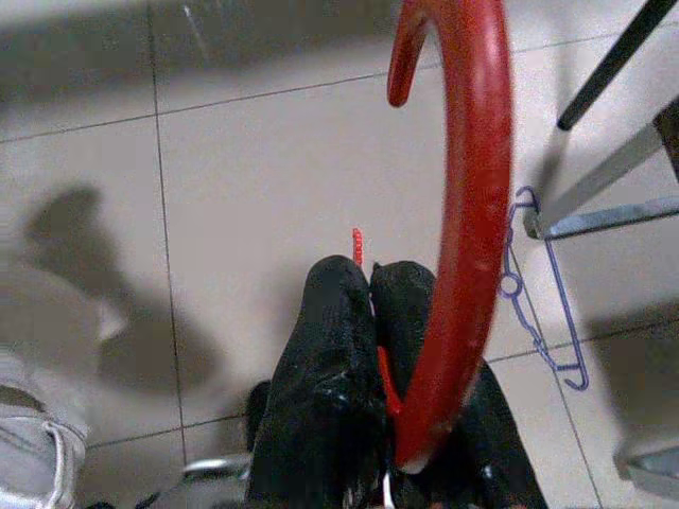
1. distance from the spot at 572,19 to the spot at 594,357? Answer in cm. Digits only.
66.1
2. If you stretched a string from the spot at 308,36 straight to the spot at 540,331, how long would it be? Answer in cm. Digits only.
71.7
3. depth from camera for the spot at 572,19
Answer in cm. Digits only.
85.5
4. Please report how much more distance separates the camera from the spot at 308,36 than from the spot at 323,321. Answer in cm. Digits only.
81.7
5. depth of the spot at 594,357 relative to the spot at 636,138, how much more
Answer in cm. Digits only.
20.4
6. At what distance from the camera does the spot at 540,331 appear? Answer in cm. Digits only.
68.0
